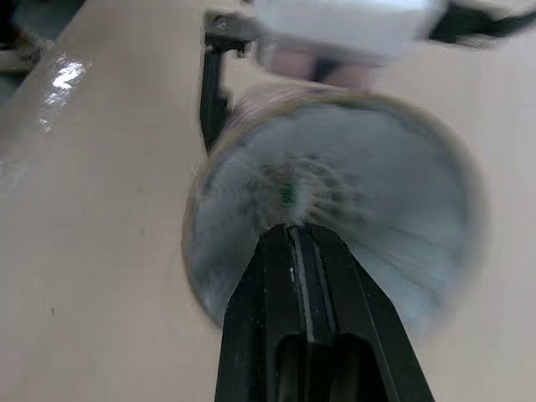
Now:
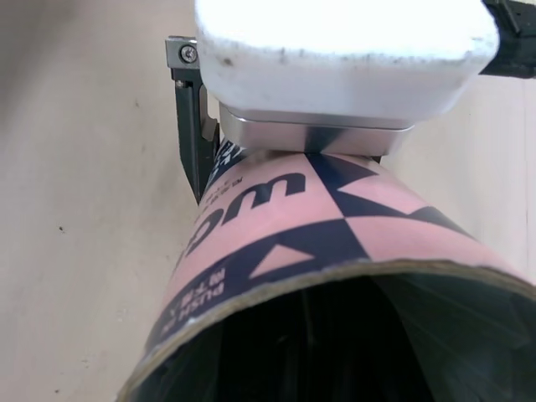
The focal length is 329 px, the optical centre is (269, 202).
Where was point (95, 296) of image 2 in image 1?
[74, 378]
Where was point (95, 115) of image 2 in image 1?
[99, 188]
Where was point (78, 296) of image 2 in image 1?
[56, 378]
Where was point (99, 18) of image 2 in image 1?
[115, 95]
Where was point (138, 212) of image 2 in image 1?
[130, 289]
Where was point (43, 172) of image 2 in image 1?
[41, 244]
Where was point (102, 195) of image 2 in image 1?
[96, 270]
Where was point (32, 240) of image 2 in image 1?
[18, 315]
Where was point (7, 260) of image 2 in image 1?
out of view
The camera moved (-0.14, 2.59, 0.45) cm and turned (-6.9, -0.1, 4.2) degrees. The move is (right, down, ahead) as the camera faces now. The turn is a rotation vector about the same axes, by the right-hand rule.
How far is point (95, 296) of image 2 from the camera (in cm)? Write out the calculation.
Same point in image 1: (74, 378)
Lens distortion: small
Corrected for the turn = (74, 378) rotated by (6.9, 0.1, -4.2) degrees = (97, 342)
Disparity in y = 342 - 296 = 46 px
Pixels from centre = 342 - 202 = 140 px
Depth = (focal length * move down - pixels from centre * move ahead) / disparity = (329 * 2.59 - 140 * 0.45) / 46 = (852.11 - 63) / 46 = 789.11 / 46 = 17.2 cm
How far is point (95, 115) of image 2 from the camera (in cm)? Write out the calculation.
Same point in image 1: (99, 188)
Lens distortion: small
Corrected for the turn = (99, 188) rotated by (6.9, 0.1, -4.2) degrees = (96, 161)
Disparity in y = 161 - 115 = 46 px
Pixels from centre = 161 - 202 = -41 px
Depth = (focal length * move down - pixels from centre * move ahead) / disparity = (329 * 2.59 - (-41) * 0.45) / 46 = (852.11 - (-18.45)) / 46 = 870.56 / 46 = 18.9 cm
